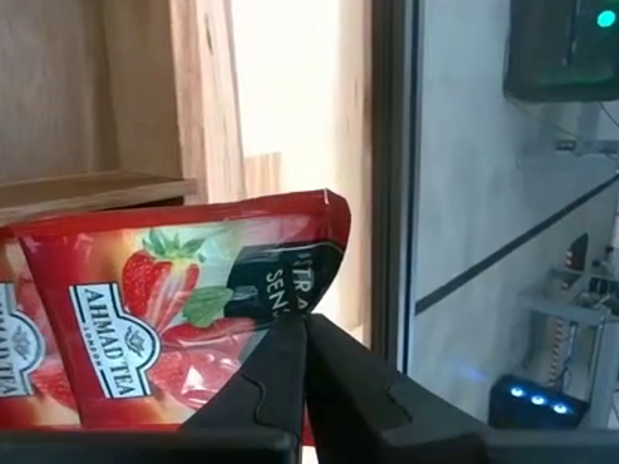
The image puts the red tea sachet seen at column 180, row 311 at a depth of 10.3cm.
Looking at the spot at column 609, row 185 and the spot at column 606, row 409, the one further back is the spot at column 609, row 185.
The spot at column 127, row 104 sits 14.4cm from the camera.
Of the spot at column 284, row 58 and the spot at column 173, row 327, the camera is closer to the spot at column 173, row 327.
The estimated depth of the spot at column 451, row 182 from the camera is 208.1cm.
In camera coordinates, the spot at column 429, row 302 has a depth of 212.0cm.
